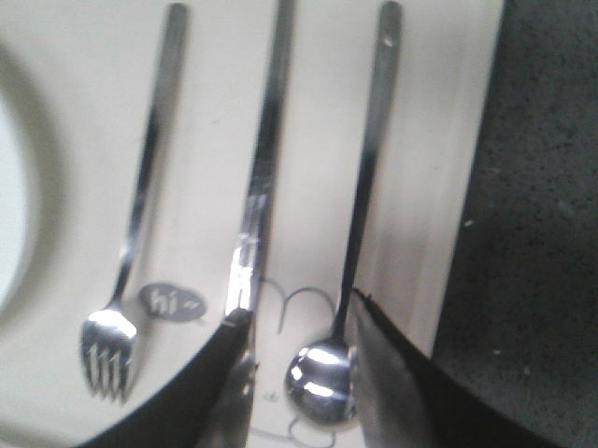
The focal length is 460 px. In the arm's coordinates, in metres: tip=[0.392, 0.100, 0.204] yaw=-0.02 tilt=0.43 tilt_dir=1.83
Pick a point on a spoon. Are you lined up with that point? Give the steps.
Spoon: at (316, 380)
Going straight down, the gripper lands at: (330, 296)
Gap right in the image ≈ -0.008 m
Gap up in the image ≈ -0.036 m
Image right, in the arm's axes = (cos(yaw), sin(yaw)) = (cos(-0.02), sin(-0.02)) = (1.000, -0.020)
Image up, in the arm's axes = (-sin(yaw), cos(yaw)) = (0.020, 1.000)
Move = gap right × image right + gap up × image up = -0.008 × (1.000, -0.020) + (-0.036) × (0.020, 1.000) = (-0.009, -0.036) m
Goal = tip + move = (0.392, 0.100) + (-0.009, -0.036) = (0.383, 0.064) m
Distance to move = √((-0.009)² + (-0.036)²) = 0.037 m
Lined up (within 0.02 m)? 0.037 ≥ 0.02, so no
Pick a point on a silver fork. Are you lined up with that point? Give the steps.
Silver fork: at (108, 331)
Going straight down, the gripper lands at: (330, 296)
Gap right in the image ≈ -0.095 m
Gap up in the image ≈ -0.013 m
Image right, in the arm's axes = (cos(yaw), sin(yaw)) = (cos(-0.02), sin(-0.02)) = (1.000, -0.020)
Image up, in the arm's axes = (-sin(yaw), cos(yaw)) = (0.020, 1.000)
Move = gap right × image right + gap up × image up = -0.095 × (1.000, -0.020) + (-0.013) × (0.020, 1.000) = (-0.095, -0.011) m
Goal = tip + move = (0.392, 0.100) + (-0.095, -0.011) = (0.297, 0.089) m
Distance to move = √((-0.095)² + (-0.011)²) = 0.096 m
Lined up (within 0.02 m)? 0.096 ≥ 0.02, so no
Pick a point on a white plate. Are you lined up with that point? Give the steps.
White plate: at (86, 53)
Going straight down, the gripper lands at: (330, 296)
Gap right in the image ≈ -0.106 m
Gap up in the image ≈ 0.110 m
Image right, in the arm's axes = (cos(yaw), sin(yaw)) = (cos(-0.02), sin(-0.02)) = (1.000, -0.020)
Image up, in the arm's axes = (-sin(yaw), cos(yaw)) = (0.020, 1.000)
Move = gap right × image right + gap up × image up = -0.106 × (1.000, -0.020) + 0.110 × (0.020, 1.000) = (-0.104, 0.112) m
Goal = tip + move = (0.392, 0.100) + (-0.104, 0.112) = (0.288, 0.212) m
Distance to move = √((-0.104)² + 0.112²) = 0.153 m
Lined up (within 0.02 m)? 0.153 ≥ 0.02, so no
